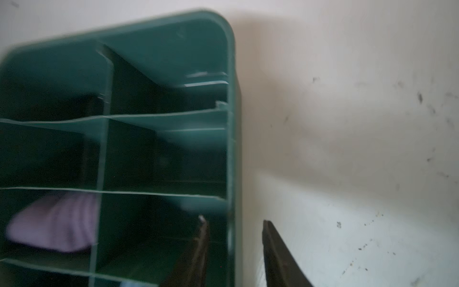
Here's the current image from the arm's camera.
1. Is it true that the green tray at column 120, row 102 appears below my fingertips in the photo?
No.
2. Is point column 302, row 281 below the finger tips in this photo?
Yes.
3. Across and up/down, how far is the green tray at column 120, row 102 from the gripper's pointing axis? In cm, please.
11.0 cm to the left and 4.8 cm up.
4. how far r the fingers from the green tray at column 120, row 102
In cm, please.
Approximately 15.2 cm.
